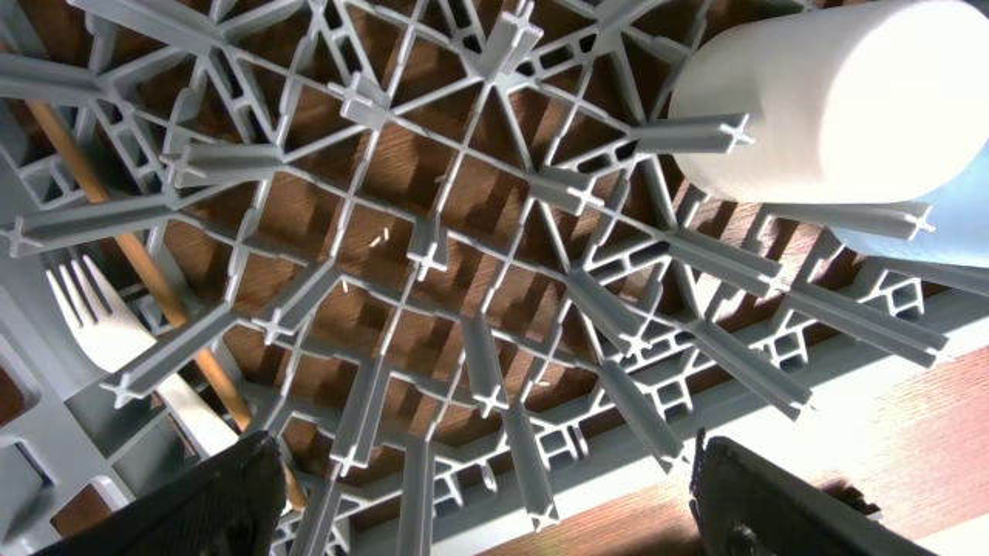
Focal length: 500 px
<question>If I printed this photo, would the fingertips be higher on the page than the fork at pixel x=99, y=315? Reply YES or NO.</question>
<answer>NO.</answer>
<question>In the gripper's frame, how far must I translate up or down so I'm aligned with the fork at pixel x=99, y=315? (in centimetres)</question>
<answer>2.4 cm down.</answer>
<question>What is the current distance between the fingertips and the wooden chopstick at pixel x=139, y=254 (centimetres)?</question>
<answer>Approx. 19.8 cm.</answer>
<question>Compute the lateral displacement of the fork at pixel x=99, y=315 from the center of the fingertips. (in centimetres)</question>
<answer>15.4 cm left.</answer>
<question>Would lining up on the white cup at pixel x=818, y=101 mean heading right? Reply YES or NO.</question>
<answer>YES.</answer>
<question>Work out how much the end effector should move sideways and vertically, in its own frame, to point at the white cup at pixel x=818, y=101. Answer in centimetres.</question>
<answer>9.4 cm right, 5.8 cm up.</answer>
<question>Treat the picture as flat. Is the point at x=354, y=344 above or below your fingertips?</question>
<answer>Above.</answer>
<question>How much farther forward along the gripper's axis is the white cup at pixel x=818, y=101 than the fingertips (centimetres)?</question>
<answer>Approx. 8.1 cm.</answer>
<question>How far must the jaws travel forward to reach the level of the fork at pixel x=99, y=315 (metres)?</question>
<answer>Approx. 0.098 m.</answer>
